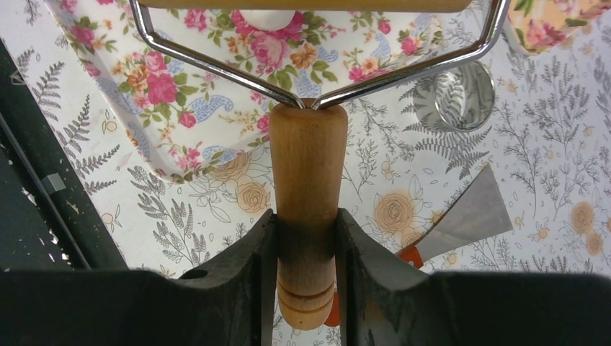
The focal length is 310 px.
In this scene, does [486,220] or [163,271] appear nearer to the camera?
[163,271]

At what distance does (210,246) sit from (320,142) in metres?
0.198

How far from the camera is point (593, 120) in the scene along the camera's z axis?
15.11 inches

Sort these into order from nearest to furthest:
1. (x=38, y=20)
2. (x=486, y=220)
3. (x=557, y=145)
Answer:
(x=38, y=20)
(x=486, y=220)
(x=557, y=145)

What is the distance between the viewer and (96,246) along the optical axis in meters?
0.246

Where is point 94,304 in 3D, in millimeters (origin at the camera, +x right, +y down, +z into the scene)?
(-22, 13, 32)

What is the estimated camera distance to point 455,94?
12.91 inches

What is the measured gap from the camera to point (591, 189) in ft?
1.270

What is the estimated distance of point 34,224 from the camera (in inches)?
9.11

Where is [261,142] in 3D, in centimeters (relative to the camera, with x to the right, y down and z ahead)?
(-3.9, -2.9, 26.0)

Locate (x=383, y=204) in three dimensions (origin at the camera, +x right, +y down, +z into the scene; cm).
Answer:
(7.5, 2.8, 31.0)

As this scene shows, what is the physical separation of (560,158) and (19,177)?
0.538 metres

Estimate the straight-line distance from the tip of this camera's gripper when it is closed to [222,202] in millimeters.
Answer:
140

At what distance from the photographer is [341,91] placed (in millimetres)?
107

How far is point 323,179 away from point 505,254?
33.9 centimetres

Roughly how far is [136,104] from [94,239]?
0.112 meters

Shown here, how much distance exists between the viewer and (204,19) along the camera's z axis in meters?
0.255

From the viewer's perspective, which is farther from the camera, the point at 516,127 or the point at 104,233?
the point at 516,127

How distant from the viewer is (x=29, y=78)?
22.8cm

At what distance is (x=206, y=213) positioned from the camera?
265mm

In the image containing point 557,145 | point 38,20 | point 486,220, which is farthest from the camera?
point 557,145

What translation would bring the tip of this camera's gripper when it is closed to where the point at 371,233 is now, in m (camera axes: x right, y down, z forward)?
(0.063, 0.038, 0.158)

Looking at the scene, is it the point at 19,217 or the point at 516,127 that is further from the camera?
the point at 516,127

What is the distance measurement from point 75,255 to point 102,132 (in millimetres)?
99

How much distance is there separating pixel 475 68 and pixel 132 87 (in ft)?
1.044

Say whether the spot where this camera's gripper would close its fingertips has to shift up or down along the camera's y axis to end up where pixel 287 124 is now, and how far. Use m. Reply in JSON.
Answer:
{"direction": "up", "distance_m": 0.036}

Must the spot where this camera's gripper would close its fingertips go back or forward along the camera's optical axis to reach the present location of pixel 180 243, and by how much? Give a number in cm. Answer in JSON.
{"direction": "forward", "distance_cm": 11.1}
